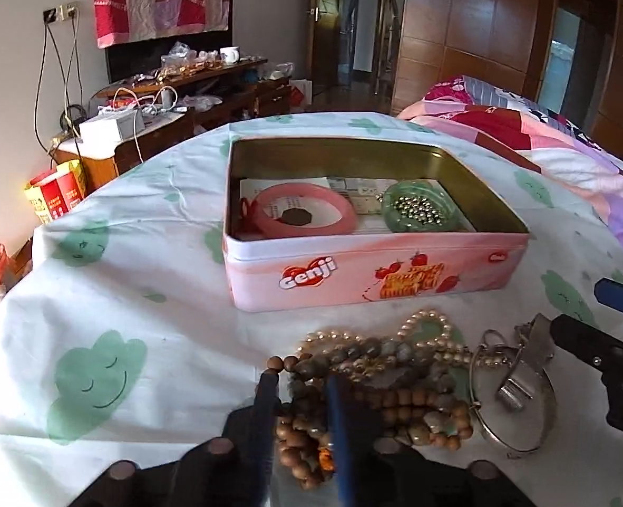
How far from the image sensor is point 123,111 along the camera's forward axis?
95.8cm

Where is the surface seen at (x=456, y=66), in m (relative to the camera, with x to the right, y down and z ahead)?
(1.311, -1.755, 2.397)

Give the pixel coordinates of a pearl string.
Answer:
(428, 319)

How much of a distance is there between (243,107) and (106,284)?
170.2 centimetres

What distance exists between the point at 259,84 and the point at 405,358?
1.85 meters

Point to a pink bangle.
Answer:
(322,191)

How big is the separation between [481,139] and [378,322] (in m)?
0.59

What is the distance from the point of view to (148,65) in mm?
1219

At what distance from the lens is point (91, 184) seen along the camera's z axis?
1068mm

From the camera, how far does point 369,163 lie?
0.29 m

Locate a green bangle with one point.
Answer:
(441, 200)

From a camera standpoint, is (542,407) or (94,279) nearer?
(542,407)

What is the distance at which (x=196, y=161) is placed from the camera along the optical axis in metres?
0.31

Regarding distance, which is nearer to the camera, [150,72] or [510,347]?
[510,347]

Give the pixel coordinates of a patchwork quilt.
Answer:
(560, 147)

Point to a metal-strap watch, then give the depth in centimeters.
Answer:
[517, 385], 12.6 centimeters

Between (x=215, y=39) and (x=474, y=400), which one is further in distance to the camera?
(x=215, y=39)

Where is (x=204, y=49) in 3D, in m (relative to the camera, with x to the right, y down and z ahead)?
(-0.572, -1.166, 1.484)

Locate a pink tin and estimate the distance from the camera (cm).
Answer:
(370, 274), 17.2 cm

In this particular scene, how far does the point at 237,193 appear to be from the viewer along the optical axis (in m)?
0.25

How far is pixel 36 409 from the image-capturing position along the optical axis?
96 mm

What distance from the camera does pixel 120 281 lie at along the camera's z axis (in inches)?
6.69

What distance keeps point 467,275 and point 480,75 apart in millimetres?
3084
